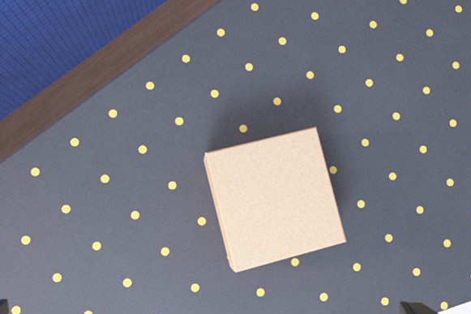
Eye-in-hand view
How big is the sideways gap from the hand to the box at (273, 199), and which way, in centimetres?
2.1 cm to the right or so.
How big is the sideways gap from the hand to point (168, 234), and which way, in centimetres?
3.8 cm to the left or so.
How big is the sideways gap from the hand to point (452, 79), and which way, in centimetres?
13.6 cm to the right or so.
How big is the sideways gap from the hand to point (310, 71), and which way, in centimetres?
4.5 cm to the right or so.
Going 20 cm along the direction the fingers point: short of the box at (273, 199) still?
No.
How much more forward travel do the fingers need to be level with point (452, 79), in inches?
Point (452, 79) is 7.9 in ahead.
